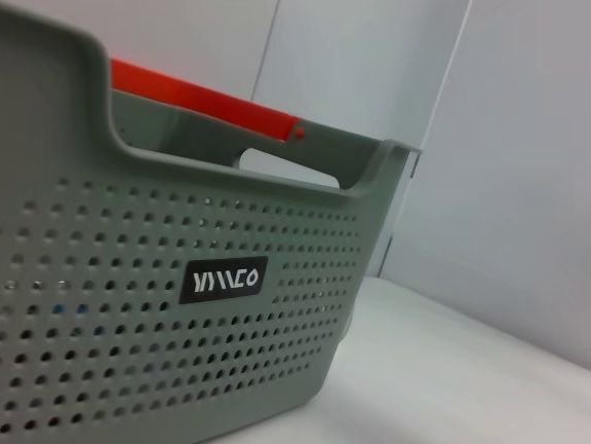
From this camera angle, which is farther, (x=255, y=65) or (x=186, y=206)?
(x=255, y=65)

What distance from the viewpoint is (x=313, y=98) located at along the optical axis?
712 millimetres

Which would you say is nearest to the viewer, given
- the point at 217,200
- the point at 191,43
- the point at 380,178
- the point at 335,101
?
the point at 217,200

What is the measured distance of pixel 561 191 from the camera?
2.736 ft

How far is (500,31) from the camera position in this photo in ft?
2.894

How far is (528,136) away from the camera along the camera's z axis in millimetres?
858

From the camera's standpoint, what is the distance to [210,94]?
0.553 metres

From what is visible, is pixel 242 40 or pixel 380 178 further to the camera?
pixel 242 40

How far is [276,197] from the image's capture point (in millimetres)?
317

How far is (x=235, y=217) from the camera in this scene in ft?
0.977

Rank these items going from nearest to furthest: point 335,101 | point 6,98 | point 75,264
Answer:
point 6,98 < point 75,264 < point 335,101

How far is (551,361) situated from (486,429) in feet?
1.056

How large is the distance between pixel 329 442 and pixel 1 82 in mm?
298

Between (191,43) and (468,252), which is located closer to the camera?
(191,43)

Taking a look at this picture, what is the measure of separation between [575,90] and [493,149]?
12.4 centimetres

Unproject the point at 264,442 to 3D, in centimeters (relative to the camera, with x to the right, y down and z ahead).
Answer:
(-1.9, 13.3, 37.6)

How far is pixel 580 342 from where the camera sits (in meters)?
0.819

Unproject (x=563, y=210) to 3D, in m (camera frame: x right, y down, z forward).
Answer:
(0.350, -0.015, 0.832)

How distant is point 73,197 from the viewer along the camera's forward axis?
231 mm

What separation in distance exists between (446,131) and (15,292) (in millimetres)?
781

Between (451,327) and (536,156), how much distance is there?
10.17 inches

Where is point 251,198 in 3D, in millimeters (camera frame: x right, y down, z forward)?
(-21, -11, 302)

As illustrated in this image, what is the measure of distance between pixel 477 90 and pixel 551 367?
389 mm
